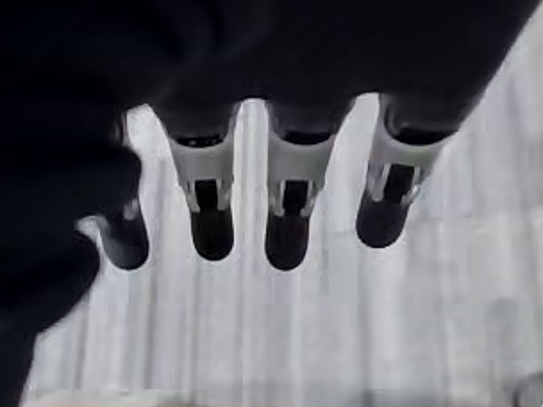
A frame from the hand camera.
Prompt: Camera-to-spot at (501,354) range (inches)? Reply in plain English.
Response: Its depth is about 23.7 inches.

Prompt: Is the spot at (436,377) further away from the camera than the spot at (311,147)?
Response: Yes

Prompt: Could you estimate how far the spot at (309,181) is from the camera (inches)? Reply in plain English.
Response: 6.5 inches.

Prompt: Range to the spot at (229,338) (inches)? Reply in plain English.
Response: It's 27.4 inches away.

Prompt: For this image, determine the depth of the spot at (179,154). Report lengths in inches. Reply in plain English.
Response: Looks like 5.8 inches.

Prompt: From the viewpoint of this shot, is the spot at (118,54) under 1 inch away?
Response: No

